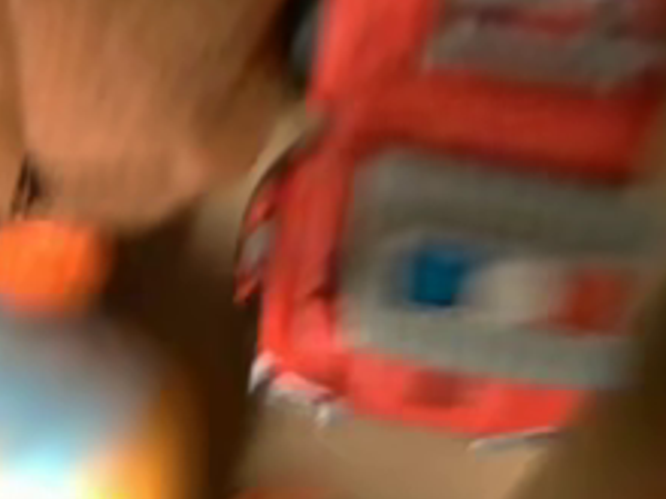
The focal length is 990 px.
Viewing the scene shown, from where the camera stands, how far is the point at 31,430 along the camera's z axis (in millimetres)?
152

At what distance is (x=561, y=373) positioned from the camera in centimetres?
15.0

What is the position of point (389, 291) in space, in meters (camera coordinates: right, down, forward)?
(0.007, 0.006, 0.147)

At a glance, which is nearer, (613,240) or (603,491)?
(613,240)

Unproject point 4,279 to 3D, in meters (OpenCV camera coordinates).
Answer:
(-0.054, 0.005, 0.156)

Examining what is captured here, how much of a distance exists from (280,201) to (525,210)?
1.41 inches

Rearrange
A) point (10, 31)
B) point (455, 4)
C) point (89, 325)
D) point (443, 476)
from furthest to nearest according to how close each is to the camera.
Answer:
point (443, 476)
point (89, 325)
point (455, 4)
point (10, 31)

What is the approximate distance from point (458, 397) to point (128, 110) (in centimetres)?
6.6

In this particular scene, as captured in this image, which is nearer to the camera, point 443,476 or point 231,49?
point 231,49

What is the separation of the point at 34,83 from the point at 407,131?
5.3cm

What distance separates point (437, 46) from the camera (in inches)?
5.70

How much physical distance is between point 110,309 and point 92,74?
8.2 cm

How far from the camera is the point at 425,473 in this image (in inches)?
8.35

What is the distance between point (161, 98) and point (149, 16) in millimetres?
12

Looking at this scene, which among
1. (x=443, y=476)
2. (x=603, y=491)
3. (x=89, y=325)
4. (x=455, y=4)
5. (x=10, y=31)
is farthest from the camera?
(x=443, y=476)

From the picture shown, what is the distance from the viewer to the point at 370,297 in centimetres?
14.8

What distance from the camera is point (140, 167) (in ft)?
0.451

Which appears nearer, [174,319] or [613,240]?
[613,240]

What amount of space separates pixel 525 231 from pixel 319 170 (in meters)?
0.030

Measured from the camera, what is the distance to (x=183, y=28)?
0.126m

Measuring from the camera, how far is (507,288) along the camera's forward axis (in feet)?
0.482

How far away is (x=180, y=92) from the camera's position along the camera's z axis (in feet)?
0.430

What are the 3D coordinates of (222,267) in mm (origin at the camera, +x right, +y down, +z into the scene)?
(-23, 4, 199)
